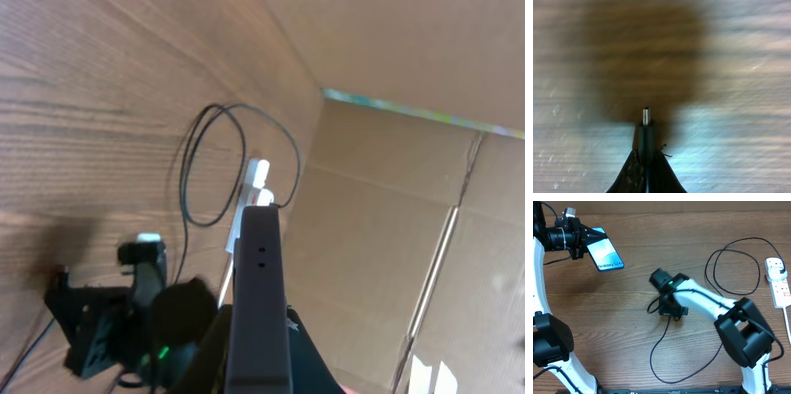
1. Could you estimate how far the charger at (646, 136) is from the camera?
About 3.2 in.
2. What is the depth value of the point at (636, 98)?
The depth is 3.3 in.
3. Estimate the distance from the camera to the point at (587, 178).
4.2 in or so.
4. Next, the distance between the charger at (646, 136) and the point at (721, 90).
approx 1.6 in
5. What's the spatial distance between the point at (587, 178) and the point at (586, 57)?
That's roughly 3.0 in.
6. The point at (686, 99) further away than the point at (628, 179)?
yes
